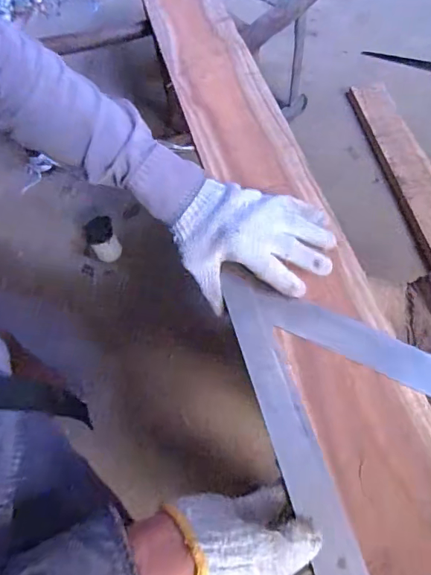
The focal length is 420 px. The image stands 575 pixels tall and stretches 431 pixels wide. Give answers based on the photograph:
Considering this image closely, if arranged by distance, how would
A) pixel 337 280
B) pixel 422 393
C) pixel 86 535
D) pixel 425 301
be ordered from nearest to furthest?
1. pixel 86 535
2. pixel 422 393
3. pixel 337 280
4. pixel 425 301

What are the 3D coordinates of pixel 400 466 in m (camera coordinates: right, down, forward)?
(0.170, 0.154, 0.385)

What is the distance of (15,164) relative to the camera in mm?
1093

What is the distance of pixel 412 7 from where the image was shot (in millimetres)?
1305

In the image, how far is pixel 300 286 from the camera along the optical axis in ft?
1.476

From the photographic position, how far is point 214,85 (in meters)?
0.613

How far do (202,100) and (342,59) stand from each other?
0.894 m

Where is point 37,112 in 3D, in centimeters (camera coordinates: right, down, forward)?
(-15.9, -16.7, 39.4)

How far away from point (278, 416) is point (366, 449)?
0.085 m

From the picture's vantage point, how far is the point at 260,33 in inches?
29.34

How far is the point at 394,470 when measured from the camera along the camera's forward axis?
385 mm

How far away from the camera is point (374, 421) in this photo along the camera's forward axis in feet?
1.323

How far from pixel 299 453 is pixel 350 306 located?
0.153 m

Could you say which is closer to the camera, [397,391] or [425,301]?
[397,391]

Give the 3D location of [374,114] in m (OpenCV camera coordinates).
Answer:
(0.452, -0.494, 1.054)

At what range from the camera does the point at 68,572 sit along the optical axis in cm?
29.6

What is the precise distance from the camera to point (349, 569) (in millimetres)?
360

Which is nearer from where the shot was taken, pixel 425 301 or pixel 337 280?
pixel 337 280

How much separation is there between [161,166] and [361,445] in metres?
0.334

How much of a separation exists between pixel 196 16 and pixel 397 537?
794 millimetres

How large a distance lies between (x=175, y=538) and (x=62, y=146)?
1.136 ft

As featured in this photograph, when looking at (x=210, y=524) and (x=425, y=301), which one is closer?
(x=210, y=524)

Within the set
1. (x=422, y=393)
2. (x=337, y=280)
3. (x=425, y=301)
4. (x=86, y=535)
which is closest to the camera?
(x=86, y=535)
